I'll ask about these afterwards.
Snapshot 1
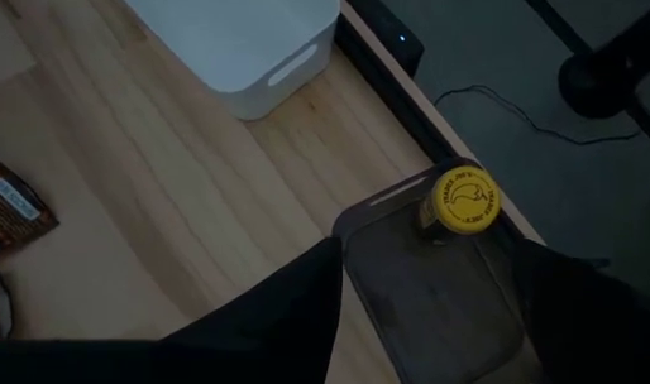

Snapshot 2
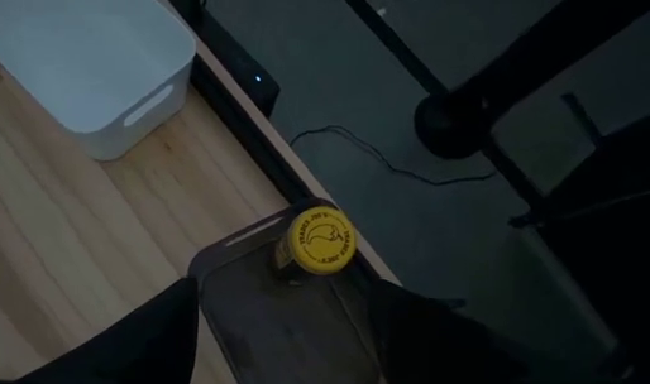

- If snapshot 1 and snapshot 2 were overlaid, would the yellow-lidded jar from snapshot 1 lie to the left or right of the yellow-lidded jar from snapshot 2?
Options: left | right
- right
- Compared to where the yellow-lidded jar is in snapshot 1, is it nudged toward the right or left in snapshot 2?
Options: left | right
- left
